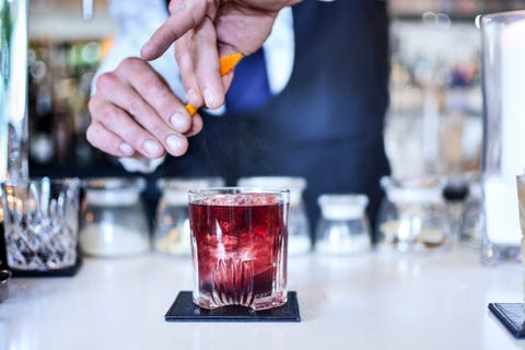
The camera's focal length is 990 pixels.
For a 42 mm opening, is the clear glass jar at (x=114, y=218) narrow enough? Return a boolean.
false

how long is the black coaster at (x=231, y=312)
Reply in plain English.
Probably 101 mm.

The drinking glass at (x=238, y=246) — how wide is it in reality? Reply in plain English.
75 mm

